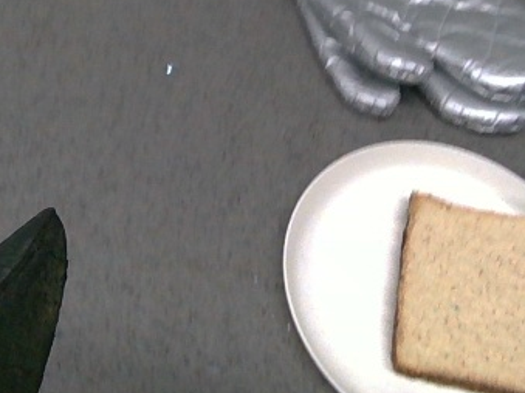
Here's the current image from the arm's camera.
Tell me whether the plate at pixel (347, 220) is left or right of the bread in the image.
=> left
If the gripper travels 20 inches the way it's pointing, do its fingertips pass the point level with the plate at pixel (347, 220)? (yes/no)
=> yes
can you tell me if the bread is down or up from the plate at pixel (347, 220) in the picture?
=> down
